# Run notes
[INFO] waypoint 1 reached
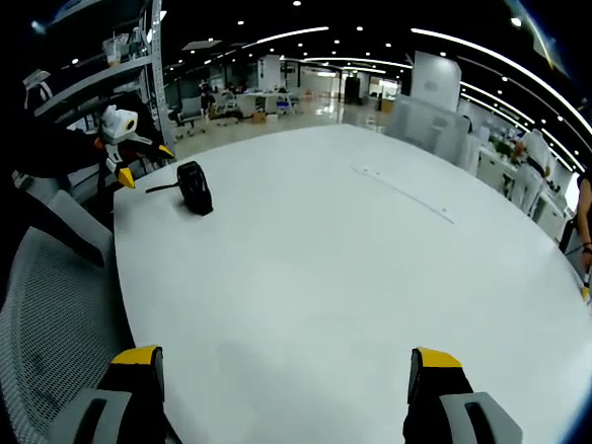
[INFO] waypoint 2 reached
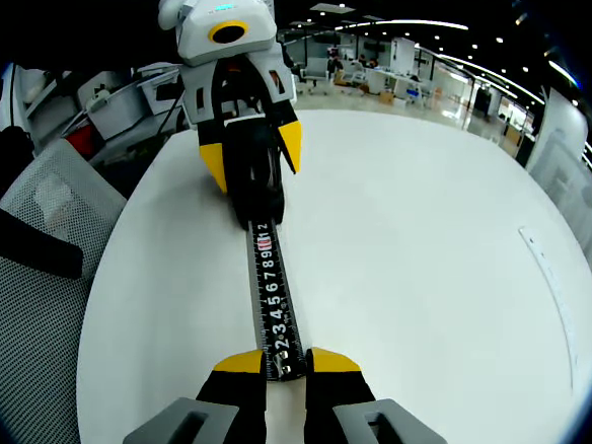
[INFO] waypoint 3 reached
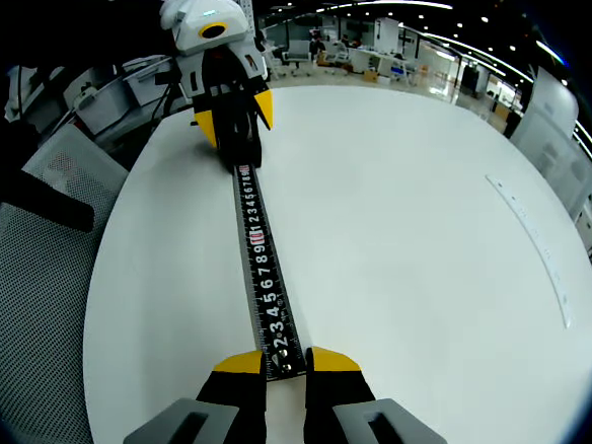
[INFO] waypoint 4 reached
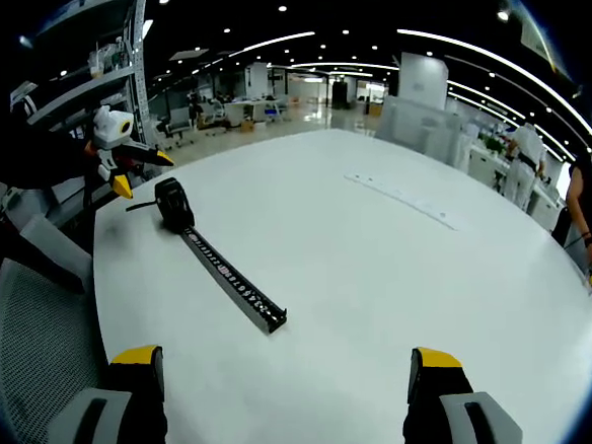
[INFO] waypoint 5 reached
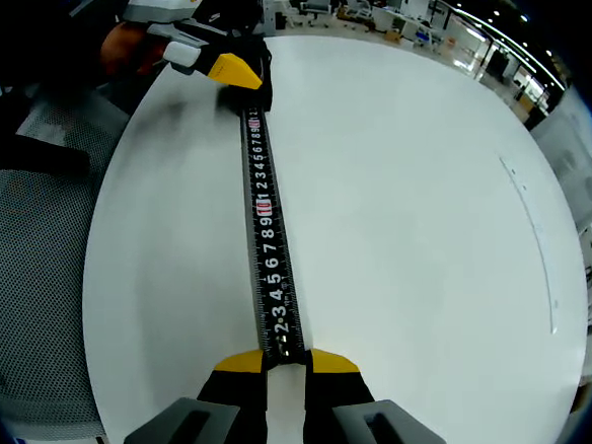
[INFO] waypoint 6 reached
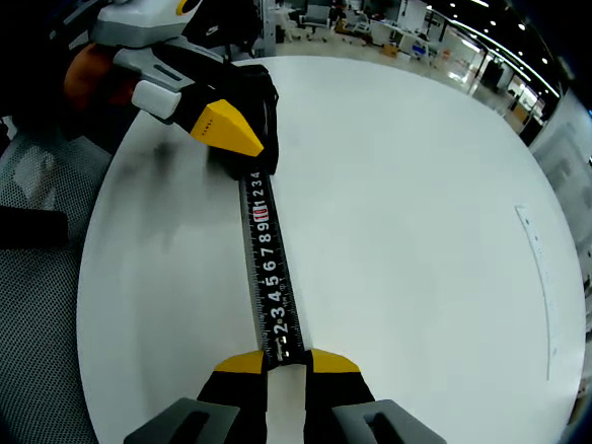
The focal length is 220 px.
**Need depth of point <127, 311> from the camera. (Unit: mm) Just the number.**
121

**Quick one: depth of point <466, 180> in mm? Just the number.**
210

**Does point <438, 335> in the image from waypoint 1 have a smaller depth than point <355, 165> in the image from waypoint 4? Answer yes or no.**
Yes.

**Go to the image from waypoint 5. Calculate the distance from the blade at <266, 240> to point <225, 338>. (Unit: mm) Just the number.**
70

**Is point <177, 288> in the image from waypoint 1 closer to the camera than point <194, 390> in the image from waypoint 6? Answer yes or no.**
No.

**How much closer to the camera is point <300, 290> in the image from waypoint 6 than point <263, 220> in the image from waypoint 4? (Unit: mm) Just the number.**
215

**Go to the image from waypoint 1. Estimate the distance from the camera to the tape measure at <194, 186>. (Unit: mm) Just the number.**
364

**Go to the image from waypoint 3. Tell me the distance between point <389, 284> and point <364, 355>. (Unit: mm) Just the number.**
58

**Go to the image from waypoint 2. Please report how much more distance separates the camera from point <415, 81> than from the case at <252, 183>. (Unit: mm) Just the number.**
2987

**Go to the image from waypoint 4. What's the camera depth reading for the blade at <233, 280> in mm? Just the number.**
243

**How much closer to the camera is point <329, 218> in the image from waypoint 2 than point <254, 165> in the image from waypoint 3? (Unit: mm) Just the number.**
38

